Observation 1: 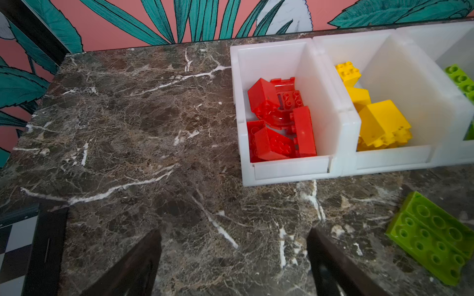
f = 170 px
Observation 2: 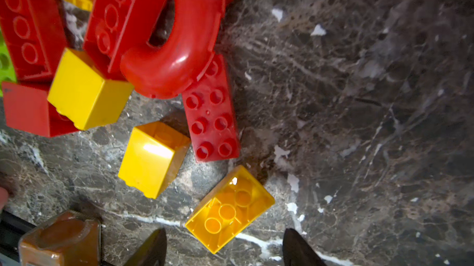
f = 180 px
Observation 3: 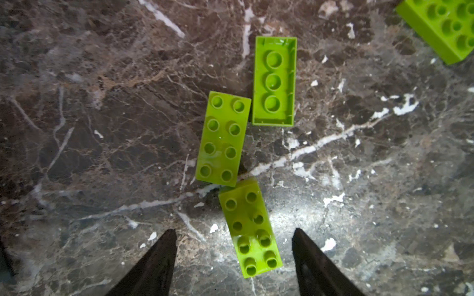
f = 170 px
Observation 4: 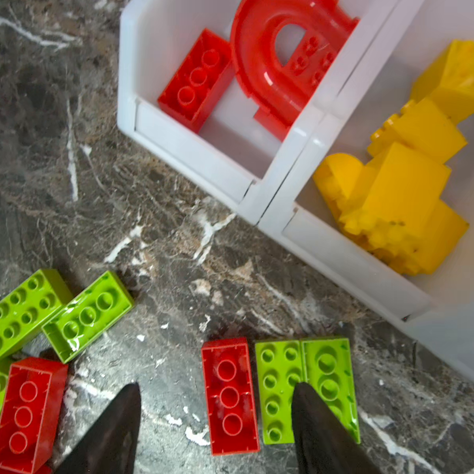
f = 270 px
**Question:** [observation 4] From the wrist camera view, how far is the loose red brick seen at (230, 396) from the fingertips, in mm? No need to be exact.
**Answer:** Roughly 97 mm.

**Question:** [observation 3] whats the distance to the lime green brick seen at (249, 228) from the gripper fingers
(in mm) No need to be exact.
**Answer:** 35 mm in a straight line.

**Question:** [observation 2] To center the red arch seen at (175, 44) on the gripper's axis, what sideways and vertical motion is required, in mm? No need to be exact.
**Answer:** Roughly 25 mm left and 87 mm up.

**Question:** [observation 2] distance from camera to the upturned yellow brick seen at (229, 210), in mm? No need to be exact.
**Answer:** That's 127 mm.

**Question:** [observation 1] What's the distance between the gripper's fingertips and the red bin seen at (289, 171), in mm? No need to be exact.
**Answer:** I'd put it at 128 mm.

